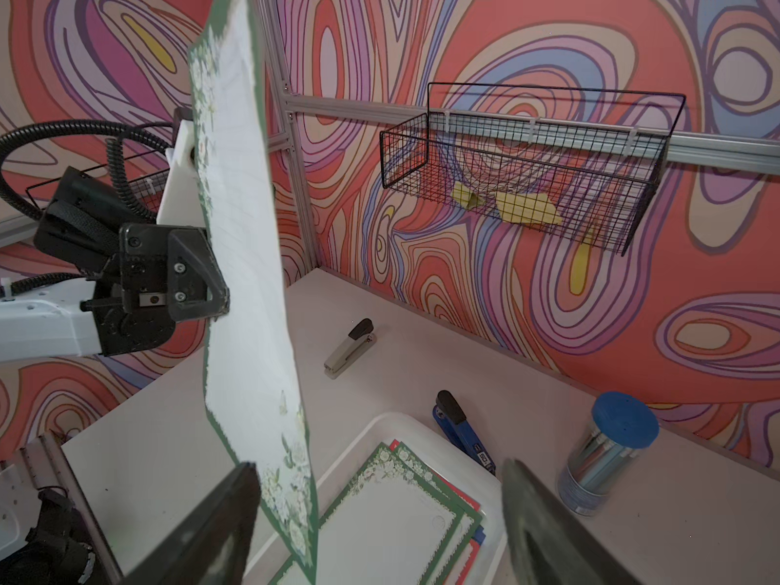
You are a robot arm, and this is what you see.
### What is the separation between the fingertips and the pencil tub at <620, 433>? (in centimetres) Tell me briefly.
43.2 centimetres away.

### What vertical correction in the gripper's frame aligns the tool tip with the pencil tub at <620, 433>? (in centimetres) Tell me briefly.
Go 23.3 centimetres down.

